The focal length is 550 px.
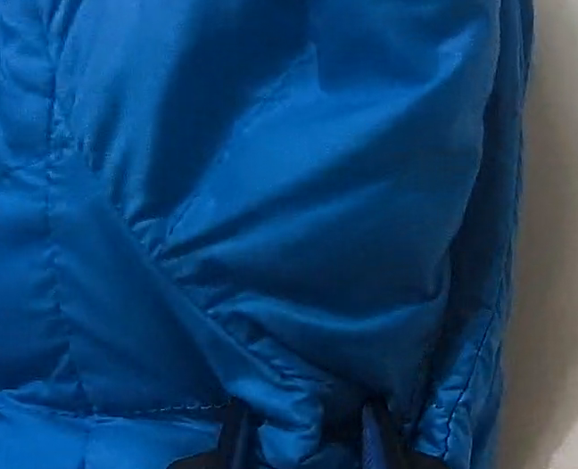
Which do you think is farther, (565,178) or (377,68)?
(565,178)

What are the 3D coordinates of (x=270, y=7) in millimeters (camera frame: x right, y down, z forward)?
(-4, -45, 102)

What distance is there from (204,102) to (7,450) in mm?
101

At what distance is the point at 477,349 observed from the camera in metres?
0.11

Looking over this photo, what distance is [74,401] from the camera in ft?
0.40

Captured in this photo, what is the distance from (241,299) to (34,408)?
0.239 feet

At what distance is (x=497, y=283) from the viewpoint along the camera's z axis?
113 millimetres

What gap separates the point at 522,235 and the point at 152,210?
0.377ft

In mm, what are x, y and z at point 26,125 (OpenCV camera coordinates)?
(-70, -30, 133)

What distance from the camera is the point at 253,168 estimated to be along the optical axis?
9.8 centimetres

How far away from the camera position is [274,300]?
9.7cm

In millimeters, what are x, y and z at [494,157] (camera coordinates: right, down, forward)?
(45, -17, 114)

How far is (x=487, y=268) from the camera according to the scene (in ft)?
0.37

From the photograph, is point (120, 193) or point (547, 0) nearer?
point (120, 193)

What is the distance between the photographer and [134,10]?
10.7 cm

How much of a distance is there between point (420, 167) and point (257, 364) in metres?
0.05

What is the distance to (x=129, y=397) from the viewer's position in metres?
0.12

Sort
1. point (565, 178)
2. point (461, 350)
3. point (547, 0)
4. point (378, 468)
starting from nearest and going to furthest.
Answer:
point (378, 468)
point (461, 350)
point (565, 178)
point (547, 0)

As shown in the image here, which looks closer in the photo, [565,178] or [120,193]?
[120,193]

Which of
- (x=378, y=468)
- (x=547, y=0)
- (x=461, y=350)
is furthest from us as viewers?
(x=547, y=0)

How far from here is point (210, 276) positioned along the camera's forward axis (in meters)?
0.10

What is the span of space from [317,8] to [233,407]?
7.9 centimetres

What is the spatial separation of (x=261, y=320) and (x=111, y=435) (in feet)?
0.16
